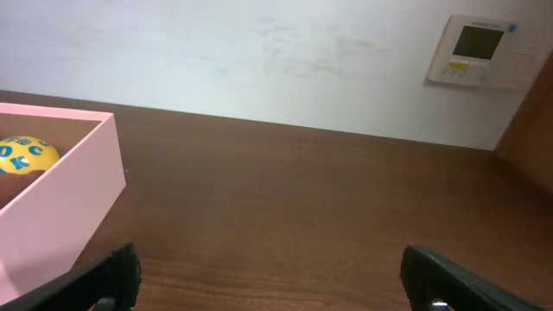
Say the depth of point (85, 231). [cm] Leave out the unit.
27.7
From where this photo was taken, how far away is point (88, 295) (cm)? Leave out the unit.
6.9
From the camera, how far is point (519, 177) (cm)? Leave out the unit.
55.1
Which is the more distant of point (174, 63) and point (116, 273)?
point (174, 63)
I wonder if point (340, 268) is further away from the camera than point (190, 35). Write 1 for yes and 0 for no.
0
Point (116, 273) to point (190, 35), how far (cm)? Leave out the unit.
54.4
